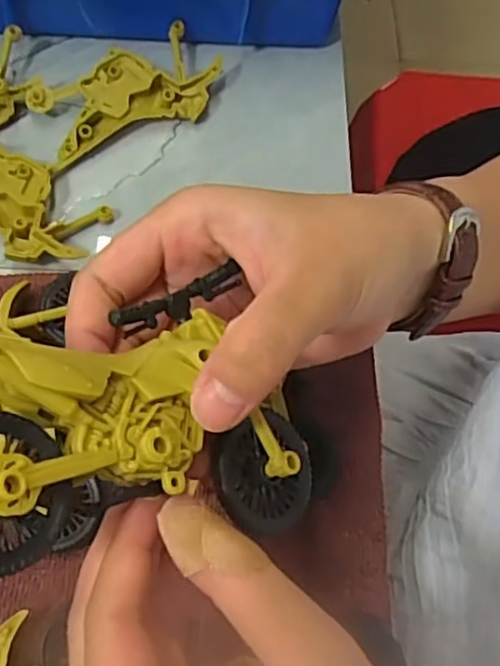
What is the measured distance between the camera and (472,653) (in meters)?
0.276

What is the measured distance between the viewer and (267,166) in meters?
0.360

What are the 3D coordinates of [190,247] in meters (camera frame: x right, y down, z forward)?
(-0.019, -0.026, 0.207)

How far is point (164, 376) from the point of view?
0.606ft

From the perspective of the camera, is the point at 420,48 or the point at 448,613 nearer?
the point at 448,613

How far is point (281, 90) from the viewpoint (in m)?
0.381

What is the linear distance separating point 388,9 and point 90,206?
1.394 metres

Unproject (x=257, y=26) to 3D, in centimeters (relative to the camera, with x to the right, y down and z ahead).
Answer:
(0.2, -16.1, 36.9)

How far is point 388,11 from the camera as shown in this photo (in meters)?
1.518

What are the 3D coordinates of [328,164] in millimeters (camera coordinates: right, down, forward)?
(38, -86, 361)

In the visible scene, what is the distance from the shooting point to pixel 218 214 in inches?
8.10

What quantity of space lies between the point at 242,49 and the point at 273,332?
0.260 metres

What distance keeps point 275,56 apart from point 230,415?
0.274 meters

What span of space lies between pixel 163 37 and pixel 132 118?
61 millimetres

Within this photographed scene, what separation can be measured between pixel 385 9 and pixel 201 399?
5.040 feet

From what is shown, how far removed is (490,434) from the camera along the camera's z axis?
0.296 m

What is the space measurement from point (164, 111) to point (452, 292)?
186 mm

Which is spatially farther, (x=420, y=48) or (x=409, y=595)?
(x=420, y=48)

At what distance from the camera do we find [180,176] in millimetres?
349

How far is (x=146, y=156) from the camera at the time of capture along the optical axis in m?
0.351
